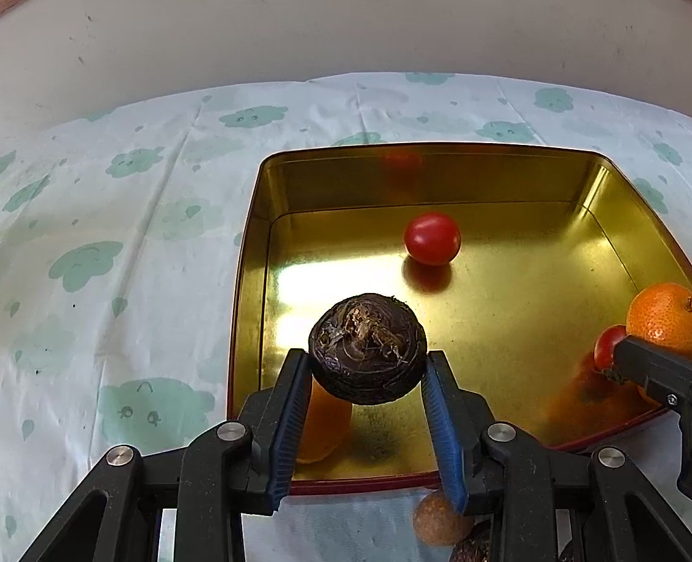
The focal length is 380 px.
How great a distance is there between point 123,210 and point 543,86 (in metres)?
0.481

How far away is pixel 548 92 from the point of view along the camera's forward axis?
1.227 feet

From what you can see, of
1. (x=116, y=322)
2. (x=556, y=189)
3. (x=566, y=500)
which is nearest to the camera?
(x=566, y=500)

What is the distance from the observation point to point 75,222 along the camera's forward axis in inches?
10.10

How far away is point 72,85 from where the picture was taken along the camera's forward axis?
452 millimetres

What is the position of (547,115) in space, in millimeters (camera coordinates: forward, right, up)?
(346, 221, 182)

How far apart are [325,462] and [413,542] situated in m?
0.052

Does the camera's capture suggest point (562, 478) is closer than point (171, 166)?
Yes

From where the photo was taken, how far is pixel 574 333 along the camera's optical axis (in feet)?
0.605

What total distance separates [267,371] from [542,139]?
320 millimetres

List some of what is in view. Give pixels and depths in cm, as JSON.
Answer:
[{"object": "tan round fruit", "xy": [440, 522], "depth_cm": 11.4}, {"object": "small orange fruit", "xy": [323, 430], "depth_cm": 13.7}, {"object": "cloud-print tablecloth", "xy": [86, 338], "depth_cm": 18.9}, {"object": "dark brown wrinkled fruit", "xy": [367, 357], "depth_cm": 11.0}, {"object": "red tomato", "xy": [432, 239], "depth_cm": 20.1}, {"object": "gold tin tray", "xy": [517, 181], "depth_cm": 23.4}]

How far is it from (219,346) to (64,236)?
0.621ft

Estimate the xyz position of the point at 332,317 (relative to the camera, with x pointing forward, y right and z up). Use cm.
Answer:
(12.0, -0.4, -1.2)

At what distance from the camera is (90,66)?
1.432 ft

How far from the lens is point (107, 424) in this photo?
157mm

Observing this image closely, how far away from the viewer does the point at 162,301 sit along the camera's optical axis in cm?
20.7

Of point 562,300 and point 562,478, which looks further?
point 562,300

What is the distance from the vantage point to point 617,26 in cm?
40.4
